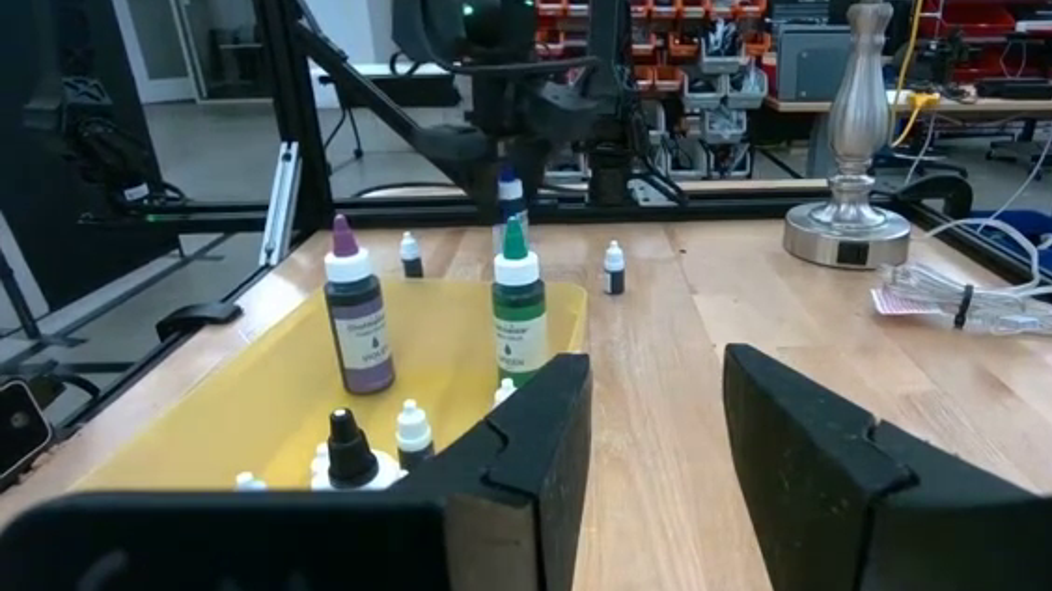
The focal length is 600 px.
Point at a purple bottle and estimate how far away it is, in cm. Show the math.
Position in the image: (355, 288)
Opposite edges: (337, 217), (373, 392)
Size in the image = sqrt((373 - 337)^2 + (392 - 217)^2) = 179 px
Real size: about 11.8 cm
Depth = focal length * real size / size in the image = 600 * 11.8 / 179 = 39.6 cm
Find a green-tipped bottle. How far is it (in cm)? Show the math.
Position in the image: (519, 297)
Opposite edges: (493, 303), (543, 300)
Size in the image = sqrt((543 - 493)^2 + (303 - 300)^2) = 50 px
Real size: about 3.1 cm
Depth = focal length * real size / size in the image = 600 * 3.1 / 50 = 37.2 cm
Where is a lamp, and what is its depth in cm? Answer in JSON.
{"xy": [844, 233], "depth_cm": 59.3}
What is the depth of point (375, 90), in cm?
67.8
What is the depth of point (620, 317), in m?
0.507
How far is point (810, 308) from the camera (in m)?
0.516
